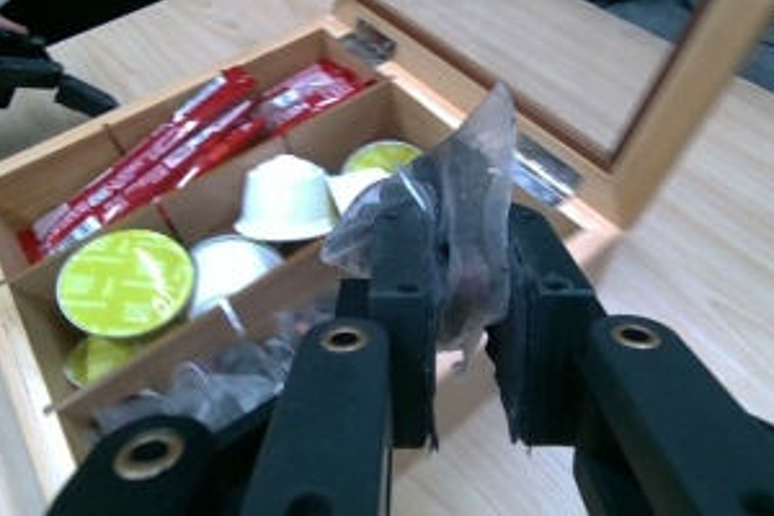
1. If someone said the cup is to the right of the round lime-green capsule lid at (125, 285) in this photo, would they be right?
Yes
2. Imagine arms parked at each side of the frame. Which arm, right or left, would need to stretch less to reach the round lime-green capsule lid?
Left
